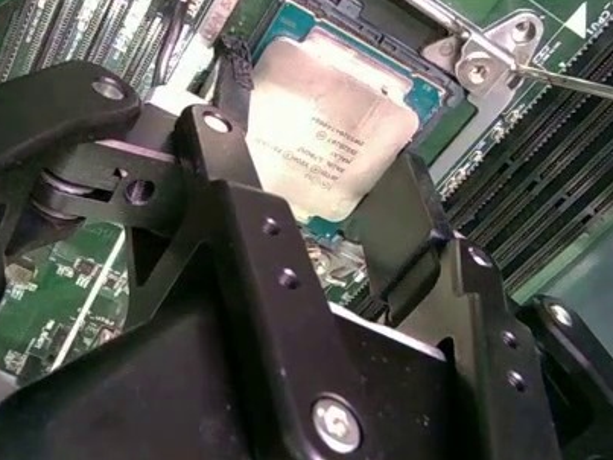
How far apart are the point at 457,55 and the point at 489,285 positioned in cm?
5.8

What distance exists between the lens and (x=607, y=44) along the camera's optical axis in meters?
0.145

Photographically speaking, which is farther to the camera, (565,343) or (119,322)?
(119,322)

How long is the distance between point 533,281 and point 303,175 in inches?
3.17

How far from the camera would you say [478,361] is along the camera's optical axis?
0.301 feet

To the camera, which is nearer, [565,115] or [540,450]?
[540,450]

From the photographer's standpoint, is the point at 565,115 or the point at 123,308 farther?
the point at 123,308

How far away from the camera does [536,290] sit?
190mm

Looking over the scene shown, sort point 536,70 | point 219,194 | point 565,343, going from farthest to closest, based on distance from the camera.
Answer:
point 536,70 → point 565,343 → point 219,194

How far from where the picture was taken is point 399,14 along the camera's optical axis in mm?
139

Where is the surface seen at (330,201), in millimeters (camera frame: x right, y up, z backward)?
(6, 8, -164)

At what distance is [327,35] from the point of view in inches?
5.43

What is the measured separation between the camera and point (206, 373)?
72mm

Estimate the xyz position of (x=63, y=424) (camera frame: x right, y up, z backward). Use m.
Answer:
(-0.023, -0.018, -0.058)

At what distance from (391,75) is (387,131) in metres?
0.014

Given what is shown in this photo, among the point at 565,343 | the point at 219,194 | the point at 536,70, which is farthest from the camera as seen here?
the point at 536,70

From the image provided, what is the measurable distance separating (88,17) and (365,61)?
0.217 ft

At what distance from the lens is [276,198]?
0.096 metres

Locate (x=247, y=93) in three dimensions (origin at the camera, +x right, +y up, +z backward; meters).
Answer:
(-0.013, 0.030, -0.131)

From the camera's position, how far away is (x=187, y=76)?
14.6 cm

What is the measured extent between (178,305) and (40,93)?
0.044 meters

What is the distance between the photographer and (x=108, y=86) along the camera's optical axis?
106 mm
